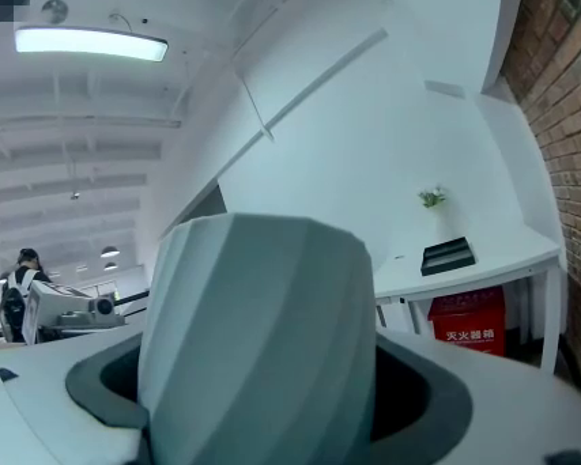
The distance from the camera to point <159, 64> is 1.64 m.
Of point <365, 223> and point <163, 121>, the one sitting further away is point <163, 121>.
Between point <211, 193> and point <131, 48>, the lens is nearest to point <131, 48>.
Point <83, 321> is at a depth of 0.15 m.
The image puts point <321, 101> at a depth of 1.39 m.
